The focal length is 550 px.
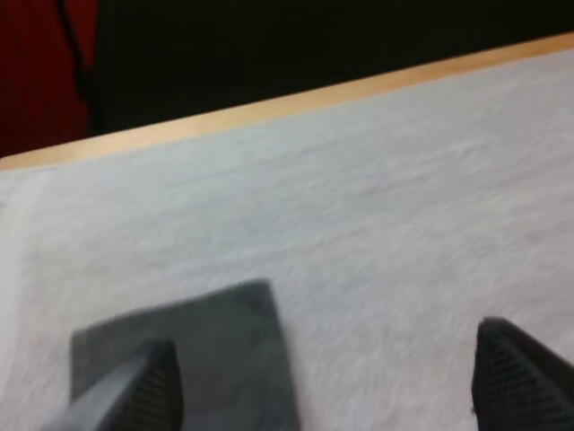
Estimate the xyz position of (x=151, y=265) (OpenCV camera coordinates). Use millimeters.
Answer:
(-111, 31, 413)

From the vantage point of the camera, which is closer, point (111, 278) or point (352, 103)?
point (111, 278)

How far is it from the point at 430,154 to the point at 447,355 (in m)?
0.204

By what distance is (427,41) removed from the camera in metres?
0.678

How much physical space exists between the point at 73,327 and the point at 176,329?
0.074 metres

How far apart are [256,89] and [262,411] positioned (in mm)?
430

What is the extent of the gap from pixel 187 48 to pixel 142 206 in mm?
293

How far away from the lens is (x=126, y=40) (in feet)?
2.291

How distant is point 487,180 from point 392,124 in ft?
0.357

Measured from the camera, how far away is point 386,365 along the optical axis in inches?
13.36

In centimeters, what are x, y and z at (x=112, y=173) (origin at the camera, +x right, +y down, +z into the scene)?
(-16.9, -4.6, 49.7)

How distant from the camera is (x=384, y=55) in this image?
67.2cm

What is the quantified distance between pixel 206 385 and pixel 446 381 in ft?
0.473

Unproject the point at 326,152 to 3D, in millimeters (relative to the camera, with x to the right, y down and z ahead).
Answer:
(25, -66, 498)

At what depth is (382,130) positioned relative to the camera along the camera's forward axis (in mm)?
517

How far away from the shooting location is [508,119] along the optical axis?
20.66 inches

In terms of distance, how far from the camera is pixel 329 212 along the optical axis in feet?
1.447

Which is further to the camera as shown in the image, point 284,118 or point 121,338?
point 284,118

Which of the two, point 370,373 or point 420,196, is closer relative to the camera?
point 370,373

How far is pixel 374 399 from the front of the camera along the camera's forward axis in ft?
1.063

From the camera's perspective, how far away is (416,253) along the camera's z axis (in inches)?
15.94
